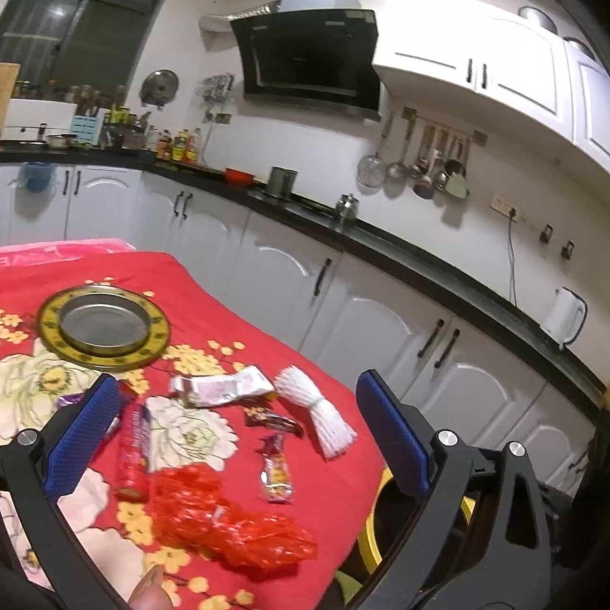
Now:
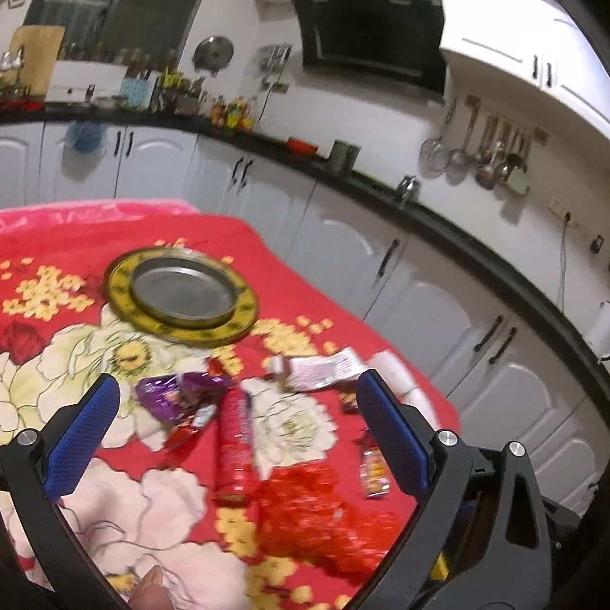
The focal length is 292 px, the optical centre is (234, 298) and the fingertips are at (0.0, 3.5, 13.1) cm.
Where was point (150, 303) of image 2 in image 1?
[74, 335]
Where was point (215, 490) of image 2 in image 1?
[117, 487]
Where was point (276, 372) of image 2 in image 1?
[179, 390]
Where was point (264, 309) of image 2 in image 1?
[176, 336]
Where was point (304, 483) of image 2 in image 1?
[185, 481]
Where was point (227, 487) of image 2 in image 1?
[121, 482]
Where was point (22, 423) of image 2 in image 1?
out of view
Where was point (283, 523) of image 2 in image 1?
[163, 514]
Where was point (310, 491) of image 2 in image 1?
[188, 487]
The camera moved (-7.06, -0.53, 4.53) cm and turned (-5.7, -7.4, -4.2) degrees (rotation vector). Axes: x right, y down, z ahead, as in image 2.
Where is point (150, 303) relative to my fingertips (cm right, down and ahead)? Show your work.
Match in image 1: (74, 335)
Lens distortion: too large to triangulate
Depth by eye ≈ 30.8 cm
Right of the camera ≈ -9.1 cm
Down from the camera ≈ 0.6 cm
Offset = (right, down, depth) − fingertips = (-9.1, 0.6, 30.8) − (0.0, 3.5, 13.1) = (-9.1, -2.9, 17.7) cm
If I closed now, would that point be between the fingertips? no
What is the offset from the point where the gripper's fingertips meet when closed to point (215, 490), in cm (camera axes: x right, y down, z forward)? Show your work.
Match in image 1: (117, 487)
Lens distortion: too large to triangulate
Depth by eye ≈ 17.9 cm
Right of the camera ≈ -1.4 cm
Down from the camera ≈ 14.1 cm
Offset = (right, down, depth) − fingertips = (-1.4, 14.1, 17.9) − (0.0, 3.5, 13.1) = (-1.4, 10.6, 4.8) cm
If I closed now, would that point be between the fingertips? no
